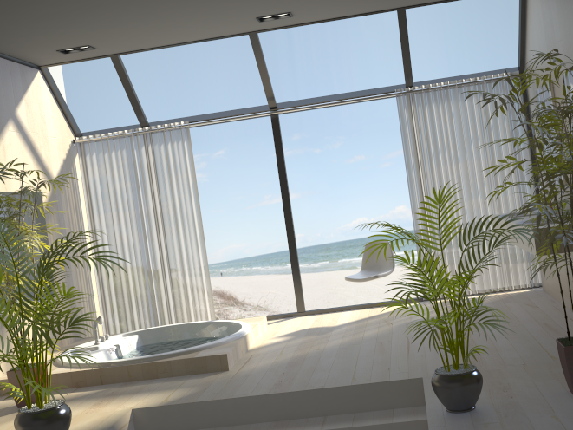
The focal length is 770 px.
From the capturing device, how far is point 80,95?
54.7ft

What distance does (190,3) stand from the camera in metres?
5.85

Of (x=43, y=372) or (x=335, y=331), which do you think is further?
(x=335, y=331)

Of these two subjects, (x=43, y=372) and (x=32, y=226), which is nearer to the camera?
(x=43, y=372)

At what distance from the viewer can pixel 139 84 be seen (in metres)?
17.3

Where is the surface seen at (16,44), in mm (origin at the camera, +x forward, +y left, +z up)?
(6423, 2235, 1411)

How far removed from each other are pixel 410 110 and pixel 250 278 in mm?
10976

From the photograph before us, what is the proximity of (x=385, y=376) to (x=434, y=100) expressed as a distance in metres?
3.47

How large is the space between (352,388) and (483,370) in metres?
0.80

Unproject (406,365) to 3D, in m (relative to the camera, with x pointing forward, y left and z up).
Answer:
(4.99, -0.78, -0.98)

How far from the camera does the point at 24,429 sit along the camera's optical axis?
4.14 m

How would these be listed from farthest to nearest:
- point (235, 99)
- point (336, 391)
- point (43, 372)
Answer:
point (235, 99), point (336, 391), point (43, 372)

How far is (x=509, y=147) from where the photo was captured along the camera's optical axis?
731cm

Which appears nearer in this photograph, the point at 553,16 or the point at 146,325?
the point at 553,16

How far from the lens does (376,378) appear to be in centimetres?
476

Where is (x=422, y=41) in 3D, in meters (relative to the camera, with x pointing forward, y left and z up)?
(17.41, -3.12, 3.98)

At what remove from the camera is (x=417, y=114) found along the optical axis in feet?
24.2

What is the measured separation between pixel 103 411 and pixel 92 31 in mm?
3096

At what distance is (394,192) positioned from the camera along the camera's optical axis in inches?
698

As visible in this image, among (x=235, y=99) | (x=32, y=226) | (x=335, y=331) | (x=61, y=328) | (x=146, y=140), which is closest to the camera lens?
(x=32, y=226)

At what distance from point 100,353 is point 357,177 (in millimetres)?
11954

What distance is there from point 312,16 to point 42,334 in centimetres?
396

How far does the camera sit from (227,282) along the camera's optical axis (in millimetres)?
17788
